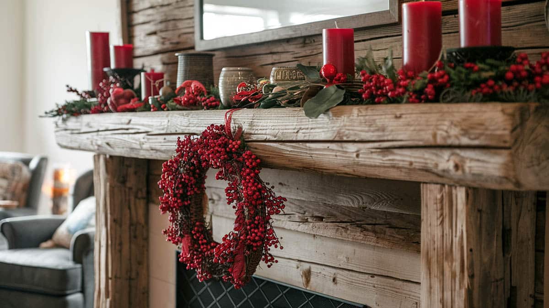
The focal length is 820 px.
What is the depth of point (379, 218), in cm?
198.3
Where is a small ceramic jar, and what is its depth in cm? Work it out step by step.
Position in the image: (195, 67)
Endpoints: (177, 64), (213, 71)
Apparent size = √((213 - 177)² + (71 - 64)²) = 37 px
Real size ≈ 10.1 cm
Distance from the camera = focal length × real size / apparent size = 820 × 10.1 / 37 = 223.8 cm
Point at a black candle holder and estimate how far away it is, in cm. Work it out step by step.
Position in the image: (479, 54)
Endpoints: (446, 55), (514, 51)
Apparent size = √((514 - 446)² + (55 - 51)²) = 68 px
Real size ≈ 13.6 cm
Distance from the camera = focal length × real size / apparent size = 820 × 13.6 / 68 = 164.0 cm
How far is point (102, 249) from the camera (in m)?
2.595
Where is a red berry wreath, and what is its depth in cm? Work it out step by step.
Position in the image: (237, 193)
Endpoints: (201, 134), (240, 285)
Apparent size = √((240 - 201)² + (285 - 134)²) = 156 px
Real size ≈ 37.3 cm
Distance from the camera = focal length × real size / apparent size = 820 × 37.3 / 156 = 196.1 cm
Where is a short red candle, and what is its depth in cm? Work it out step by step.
Position in the image: (97, 57)
Endpoints: (95, 89), (98, 32)
Apparent size = √((98 - 95)² + (89 - 32)²) = 57 px
Real size ≈ 18.0 cm
Distance from the camera = focal length × real size / apparent size = 820 × 18.0 / 57 = 258.9 cm
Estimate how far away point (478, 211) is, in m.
1.682
